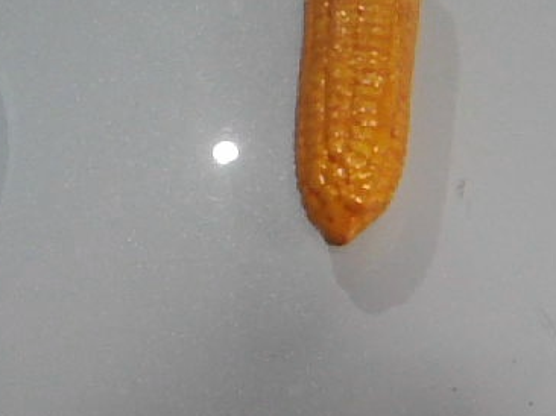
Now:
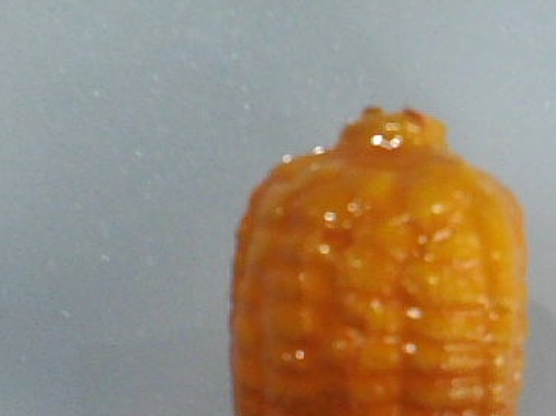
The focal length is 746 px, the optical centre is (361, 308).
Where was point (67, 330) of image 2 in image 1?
[199, 6]
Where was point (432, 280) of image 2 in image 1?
out of view
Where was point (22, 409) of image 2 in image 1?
[171, 42]
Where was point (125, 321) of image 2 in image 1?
[230, 0]
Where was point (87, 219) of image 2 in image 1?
out of view
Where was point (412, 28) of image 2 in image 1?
out of view
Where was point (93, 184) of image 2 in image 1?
out of view
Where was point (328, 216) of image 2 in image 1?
out of view
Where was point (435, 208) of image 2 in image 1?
out of view
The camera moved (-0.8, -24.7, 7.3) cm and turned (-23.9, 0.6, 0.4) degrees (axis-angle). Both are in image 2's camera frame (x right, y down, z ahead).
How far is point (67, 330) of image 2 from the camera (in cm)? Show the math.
Match in image 1: (199, 6)
Lens distortion: small
Without the rotation = (199, 6) rotated by (23.9, -0.6, -0.4) degrees = (131, -463)
Parallax in y = -463 − 330 = -793 px
Pixels from centre = -463 − 308 = -771 px
Depth = (focal length × move down − pixels from centre × move ahead) / parallax = (746 × (-24.7) − (-771) × 7.3) / (-793) = (-18426.2 − (-5628.3)) / (-793) = -12797.9 / (-793) = 16.1 cm
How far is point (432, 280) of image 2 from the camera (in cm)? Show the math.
Match in image 1: out of view, so can't triangulate
Depth by eye ≈ 8.8 cm
